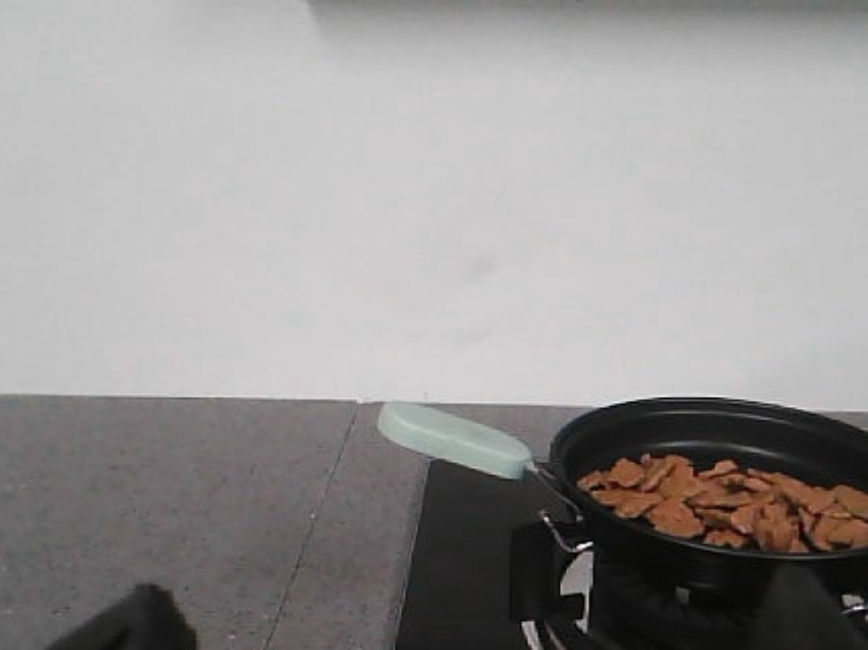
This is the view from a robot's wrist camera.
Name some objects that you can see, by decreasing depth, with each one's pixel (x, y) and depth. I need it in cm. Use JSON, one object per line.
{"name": "brown food piece", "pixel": [628, 473], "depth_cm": 47.1}
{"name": "brown food piece", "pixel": [671, 518], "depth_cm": 43.6}

